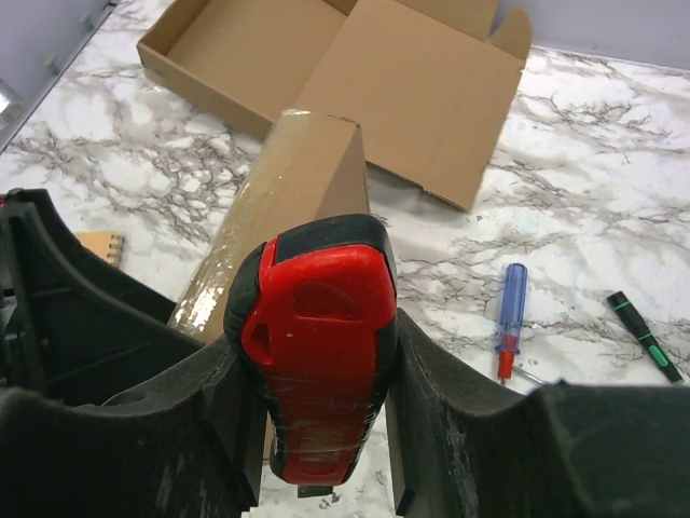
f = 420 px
Q1. I want to know how far pixel column 453, row 136 is from pixel column 510, row 107. Measure in millimeters.
A1. Roughly 99 millimetres

Q2. Is pixel column 226, row 482 less than 200 millimetres out from the lens? True or false?
A2. True

Q3. Depth to pixel column 453, row 136, please. Measure in millimeters.
A3. Roughly 516 millimetres

Q4. Measure how much further back pixel column 27, row 352 is relative to pixel column 321, row 385. Measure in millimeters.
A4. Roughly 68 millimetres

Q5. What's the depth of pixel column 584, row 222 in this frame, in millimeters?
A5. Roughly 474 millimetres

Q6. How far from the camera would you say pixel column 284, row 359 is, in millimeters?
A6. Roughly 99 millimetres

Q7. More than 780 millimetres between the camera and pixel column 510, row 107? True or false?
A7. False

Q8. Measure the straight-line distance from pixel column 284, row 359 to pixel column 27, row 352. Measure in millimeters.
A8. Roughly 145 millimetres

